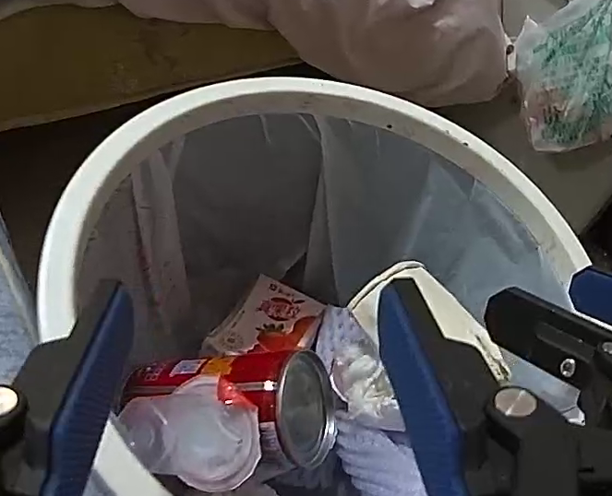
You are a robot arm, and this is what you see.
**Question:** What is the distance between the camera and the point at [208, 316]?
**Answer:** 33.6 centimetres

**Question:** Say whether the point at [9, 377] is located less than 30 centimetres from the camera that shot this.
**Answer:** yes

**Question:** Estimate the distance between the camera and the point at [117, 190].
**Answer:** 22.3 centimetres

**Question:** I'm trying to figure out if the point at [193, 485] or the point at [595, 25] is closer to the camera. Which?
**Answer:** the point at [193, 485]

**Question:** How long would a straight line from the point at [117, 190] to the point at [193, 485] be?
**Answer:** 12.4 centimetres

